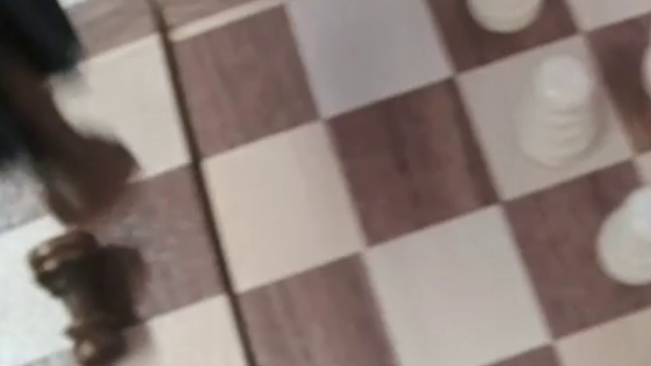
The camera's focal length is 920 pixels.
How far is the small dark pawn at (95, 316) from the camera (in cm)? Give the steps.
Physical size: about 2.7 cm
Edge pixels: (56, 239), (117, 360)
Size in pixels = sqrt((117 - 56)^2 + (360 - 239)^2) = 136 px
Distance = focal length * physical size / size in pixels = 920 * 2.7 / 136 = 18.3 cm
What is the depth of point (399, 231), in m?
0.19
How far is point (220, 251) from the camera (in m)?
0.19
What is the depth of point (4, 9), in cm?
11.2
